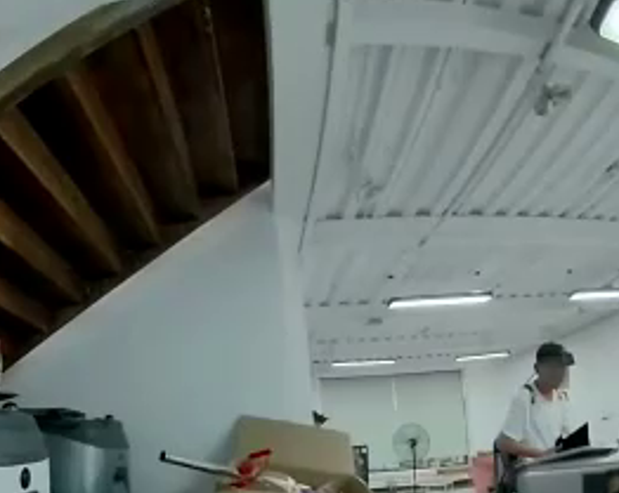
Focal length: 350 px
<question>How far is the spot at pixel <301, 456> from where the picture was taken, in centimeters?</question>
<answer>152.1 cm</answer>
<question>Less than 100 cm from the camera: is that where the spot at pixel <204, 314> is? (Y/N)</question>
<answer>N</answer>
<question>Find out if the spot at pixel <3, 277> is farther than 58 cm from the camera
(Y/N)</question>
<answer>Y</answer>
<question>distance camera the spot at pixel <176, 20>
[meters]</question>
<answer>1.204 m</answer>
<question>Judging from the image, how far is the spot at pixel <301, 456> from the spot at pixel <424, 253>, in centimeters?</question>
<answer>270.3 cm</answer>
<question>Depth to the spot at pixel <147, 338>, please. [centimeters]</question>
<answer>175.1 cm</answer>
